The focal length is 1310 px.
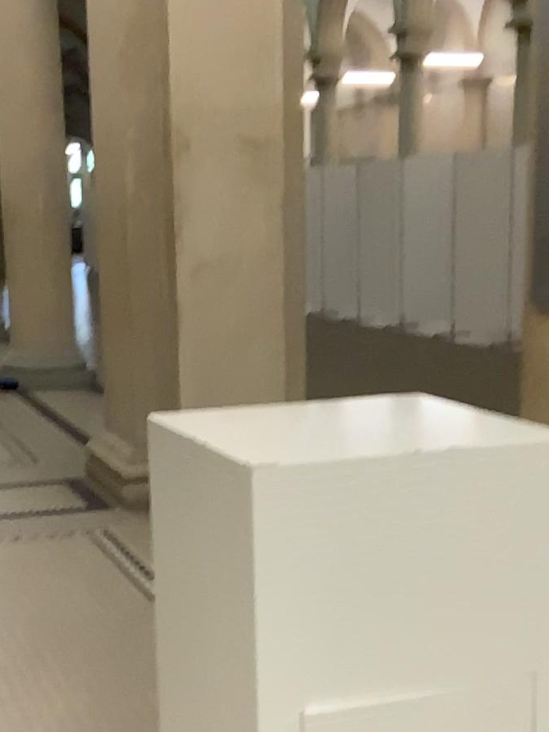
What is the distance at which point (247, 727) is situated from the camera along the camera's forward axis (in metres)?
2.16

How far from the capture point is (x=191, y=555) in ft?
7.58

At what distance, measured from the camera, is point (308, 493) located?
208 centimetres

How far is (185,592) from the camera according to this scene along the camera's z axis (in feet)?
7.64

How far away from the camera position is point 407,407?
2.27 metres

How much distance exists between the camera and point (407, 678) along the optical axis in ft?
7.18
